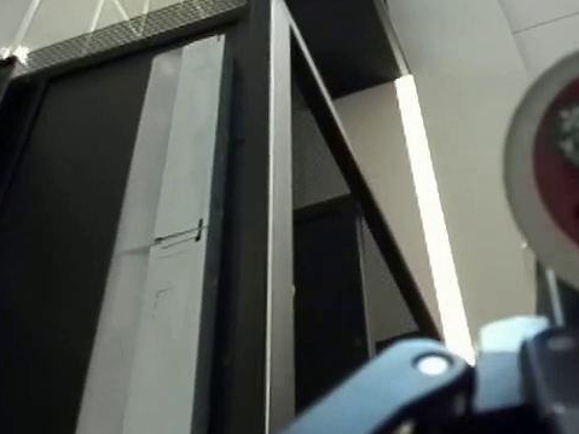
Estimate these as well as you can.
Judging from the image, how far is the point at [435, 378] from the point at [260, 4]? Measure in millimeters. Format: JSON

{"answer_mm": 883}

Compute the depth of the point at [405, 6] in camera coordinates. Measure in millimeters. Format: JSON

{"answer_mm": 2763}

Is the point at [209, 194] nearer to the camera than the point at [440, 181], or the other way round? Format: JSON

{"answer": "point at [209, 194]"}

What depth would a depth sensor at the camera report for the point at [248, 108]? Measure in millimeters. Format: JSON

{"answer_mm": 831}

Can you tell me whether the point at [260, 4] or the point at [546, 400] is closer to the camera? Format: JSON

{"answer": "point at [546, 400]"}

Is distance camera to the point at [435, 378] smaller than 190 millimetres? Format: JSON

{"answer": true}

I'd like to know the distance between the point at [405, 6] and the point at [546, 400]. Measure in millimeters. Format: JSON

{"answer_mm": 2767}

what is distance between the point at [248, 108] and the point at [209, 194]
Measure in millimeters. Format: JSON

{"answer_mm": 125}

